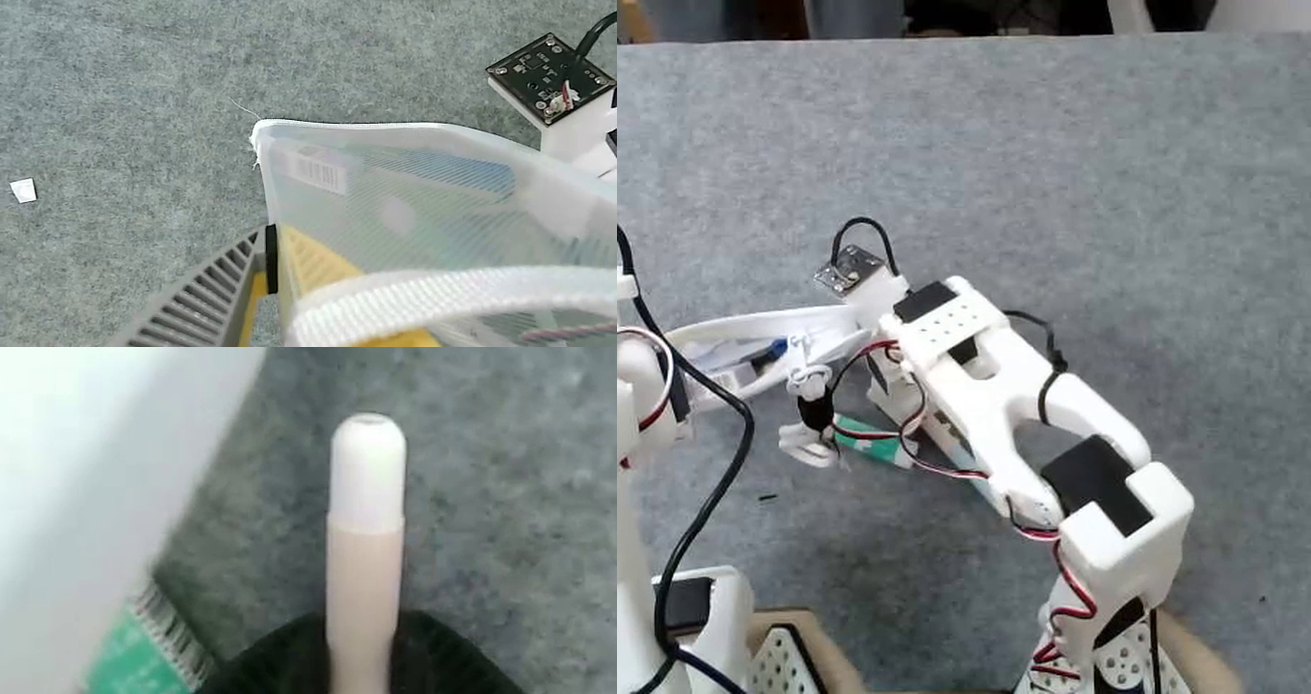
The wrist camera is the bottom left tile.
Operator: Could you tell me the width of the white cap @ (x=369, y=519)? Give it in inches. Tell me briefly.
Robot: The width of the white cap @ (x=369, y=519) is 0.4 inches.
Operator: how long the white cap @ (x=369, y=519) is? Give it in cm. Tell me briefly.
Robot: At full length, the white cap @ (x=369, y=519) measures close to 1.8 centimetres.
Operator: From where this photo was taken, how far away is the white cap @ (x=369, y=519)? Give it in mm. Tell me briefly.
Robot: The camera sees the white cap @ (x=369, y=519) at a depth of 101 millimetres.
